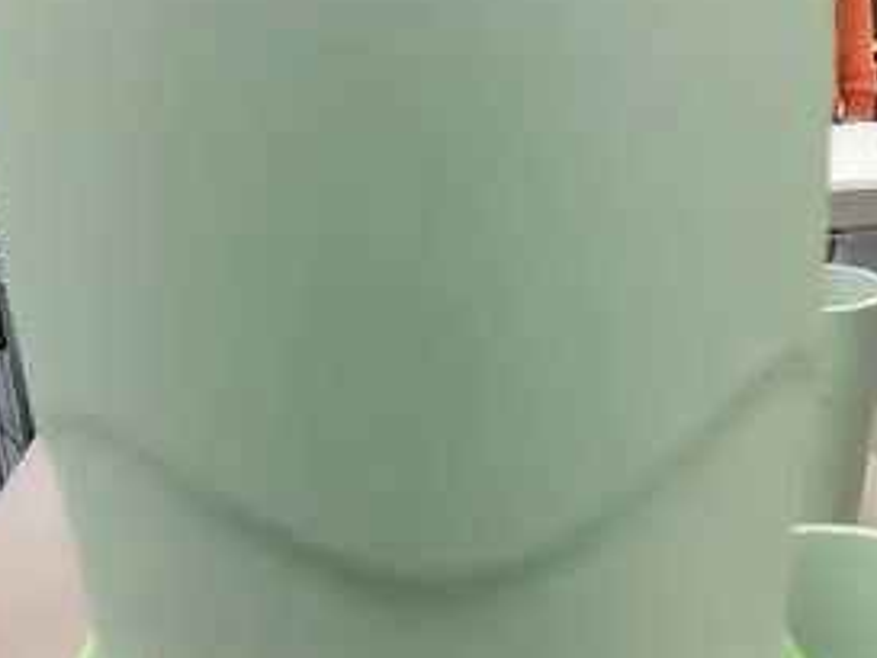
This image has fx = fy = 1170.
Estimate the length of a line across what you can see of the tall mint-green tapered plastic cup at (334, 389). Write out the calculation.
True size ≈ 5.7 cm
Endpoints: (34, 392), (808, 386)
Size in pixels = √((808 - 34)² + (392 - 386)²) = 774 px
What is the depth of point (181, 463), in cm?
7.6
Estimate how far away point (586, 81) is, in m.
0.065
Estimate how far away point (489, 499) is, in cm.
7.2
